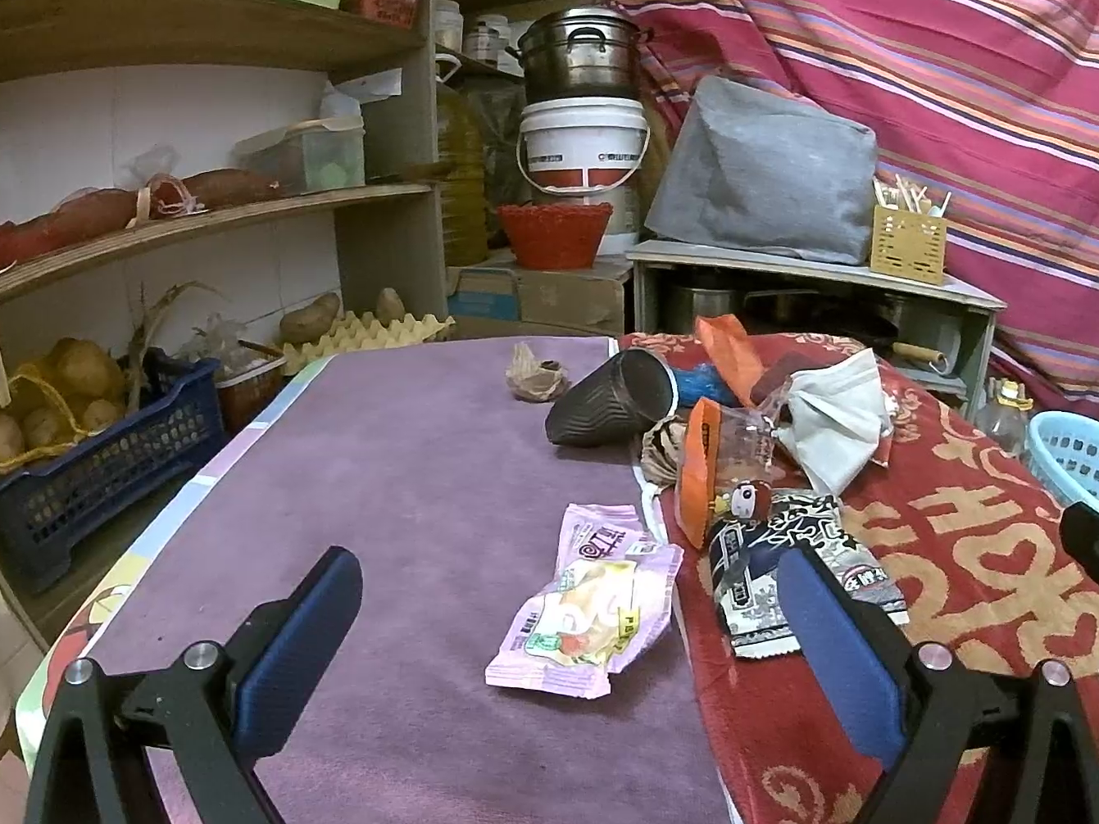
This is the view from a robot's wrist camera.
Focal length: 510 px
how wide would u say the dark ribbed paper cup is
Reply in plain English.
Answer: 5 cm or so.
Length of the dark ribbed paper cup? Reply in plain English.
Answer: My estimate is 10 cm.
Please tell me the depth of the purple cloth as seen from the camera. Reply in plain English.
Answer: Roughly 14 cm from the viewpoint.
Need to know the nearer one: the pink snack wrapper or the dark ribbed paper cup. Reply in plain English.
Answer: The pink snack wrapper.
